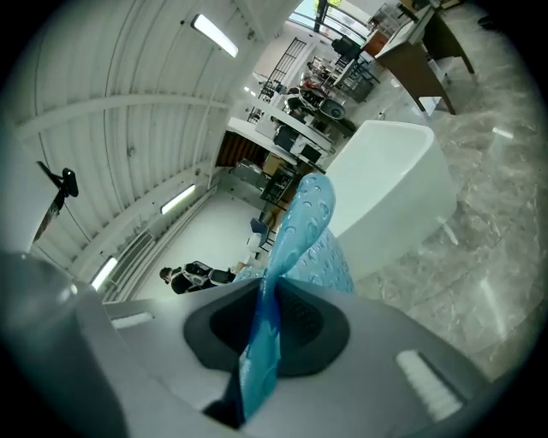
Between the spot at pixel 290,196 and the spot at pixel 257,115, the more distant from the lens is the spot at pixel 257,115.
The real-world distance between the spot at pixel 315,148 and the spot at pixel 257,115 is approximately 7.39 m.
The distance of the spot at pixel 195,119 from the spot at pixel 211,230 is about 3.18 m.
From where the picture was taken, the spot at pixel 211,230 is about 4.02 m away.
